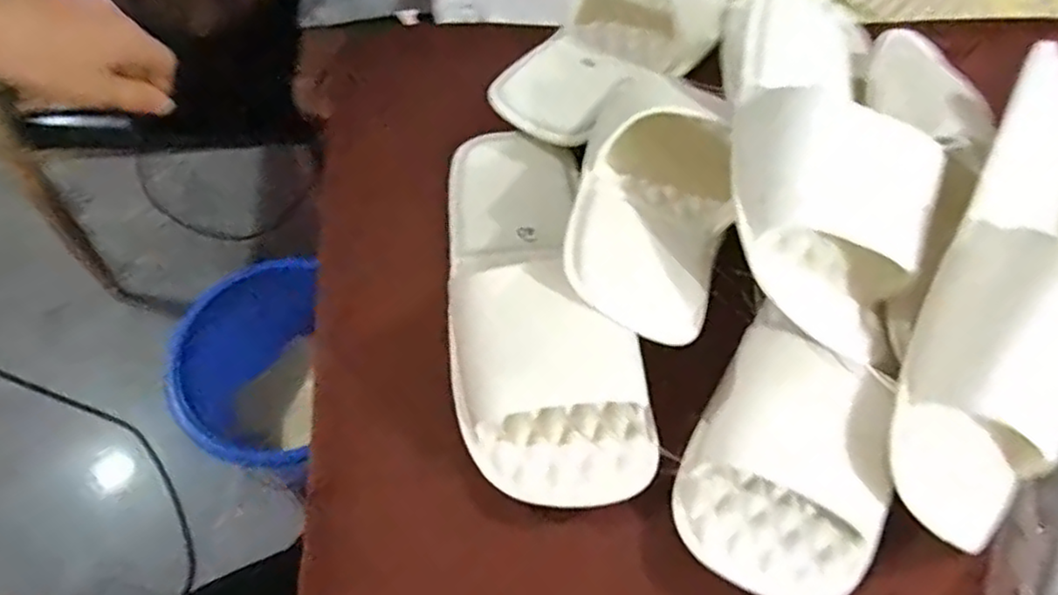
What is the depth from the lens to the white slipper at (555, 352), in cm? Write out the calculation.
Edges: (501, 131), (575, 508)
Actual span parallel to the image plane: about 20.8 cm
Span in pixels = sqrt((575 - 501)^2 + (508 - 131)^2) = 384 px
Focal length: about 680 px
Depth = focal length * actual span / span in pixels = 680 * 20.8 / 384 = 36.8 cm
